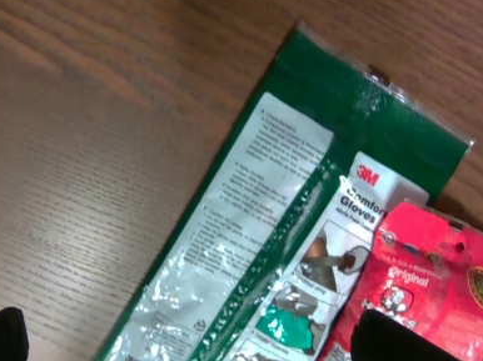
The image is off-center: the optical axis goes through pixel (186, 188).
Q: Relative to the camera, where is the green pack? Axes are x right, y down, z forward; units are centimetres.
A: (9.5, -2.2, 25.4)
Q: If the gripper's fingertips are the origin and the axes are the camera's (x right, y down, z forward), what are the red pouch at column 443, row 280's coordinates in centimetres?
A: (16.2, 2.4, 15.4)
